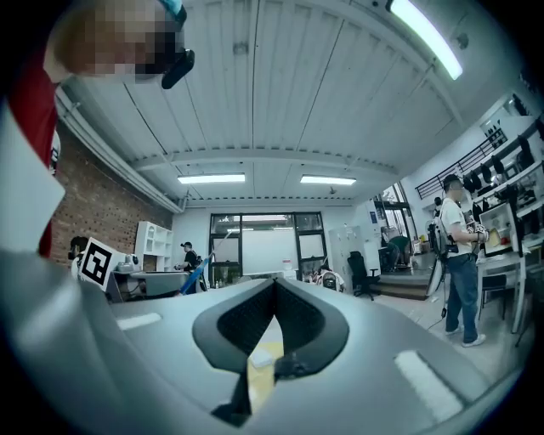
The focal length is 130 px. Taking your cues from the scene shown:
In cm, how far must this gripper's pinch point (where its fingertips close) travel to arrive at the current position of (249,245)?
363.6

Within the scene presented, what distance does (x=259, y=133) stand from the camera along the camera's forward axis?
1.614m

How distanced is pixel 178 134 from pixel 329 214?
421.8 cm

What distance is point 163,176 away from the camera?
2.192m

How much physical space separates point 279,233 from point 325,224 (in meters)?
1.470

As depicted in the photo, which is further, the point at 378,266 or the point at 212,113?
the point at 378,266

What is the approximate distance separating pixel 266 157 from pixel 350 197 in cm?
331.4

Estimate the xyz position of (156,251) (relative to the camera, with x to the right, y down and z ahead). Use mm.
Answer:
(-2559, 783, 2175)

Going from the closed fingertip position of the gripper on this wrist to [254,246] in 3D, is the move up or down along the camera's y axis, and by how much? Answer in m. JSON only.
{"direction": "down", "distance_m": 0.850}

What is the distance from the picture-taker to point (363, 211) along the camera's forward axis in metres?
4.048

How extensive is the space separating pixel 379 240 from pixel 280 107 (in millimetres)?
4896

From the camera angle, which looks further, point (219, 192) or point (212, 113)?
point (219, 192)

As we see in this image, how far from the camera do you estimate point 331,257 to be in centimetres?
337.2

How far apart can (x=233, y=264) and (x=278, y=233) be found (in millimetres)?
1594

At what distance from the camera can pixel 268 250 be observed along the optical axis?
3.604m

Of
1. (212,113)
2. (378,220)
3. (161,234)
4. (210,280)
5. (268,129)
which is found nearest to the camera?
(212,113)

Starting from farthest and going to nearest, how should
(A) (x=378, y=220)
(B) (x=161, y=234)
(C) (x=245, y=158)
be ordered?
1. (A) (x=378, y=220)
2. (B) (x=161, y=234)
3. (C) (x=245, y=158)

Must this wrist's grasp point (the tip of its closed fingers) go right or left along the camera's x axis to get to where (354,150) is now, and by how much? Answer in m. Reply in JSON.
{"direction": "right", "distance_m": 1.431}

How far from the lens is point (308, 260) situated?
3.626 metres

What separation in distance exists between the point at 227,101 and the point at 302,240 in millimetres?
3628

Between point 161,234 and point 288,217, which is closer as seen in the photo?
point 161,234

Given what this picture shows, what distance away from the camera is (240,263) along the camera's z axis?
3.405m

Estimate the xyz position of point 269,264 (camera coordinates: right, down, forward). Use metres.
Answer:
(-0.106, 1.402, 3.497)

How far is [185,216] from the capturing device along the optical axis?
11.066ft

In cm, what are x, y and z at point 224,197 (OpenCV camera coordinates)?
(-138.3, -50.9, 347.5)

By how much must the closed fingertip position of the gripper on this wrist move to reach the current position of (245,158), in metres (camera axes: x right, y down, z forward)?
(-0.425, -0.921, 1.720)

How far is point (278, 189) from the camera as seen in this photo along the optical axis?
319.4cm
